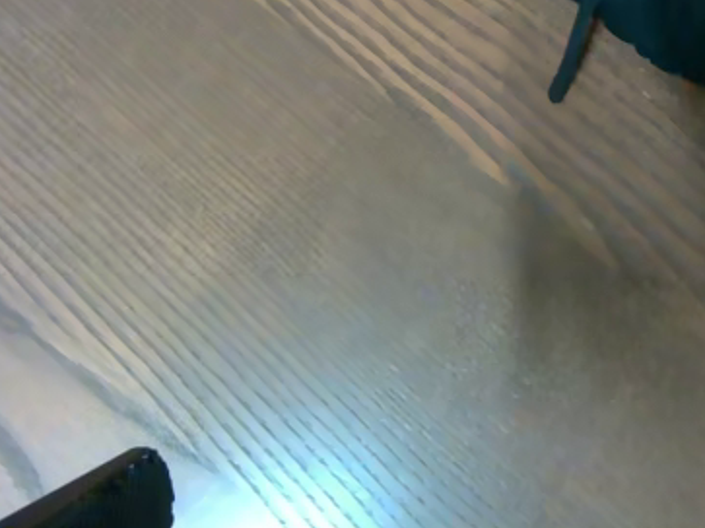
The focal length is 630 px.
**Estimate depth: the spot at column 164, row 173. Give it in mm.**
Roughly 321 mm.

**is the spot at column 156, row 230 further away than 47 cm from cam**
No

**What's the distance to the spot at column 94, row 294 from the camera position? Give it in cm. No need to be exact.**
It's roughly 32 cm from the lens.

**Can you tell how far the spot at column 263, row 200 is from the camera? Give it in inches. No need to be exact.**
About 12 in from the camera.

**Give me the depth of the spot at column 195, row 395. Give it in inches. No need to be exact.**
I'd say 12 in.

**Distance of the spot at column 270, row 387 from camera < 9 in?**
No

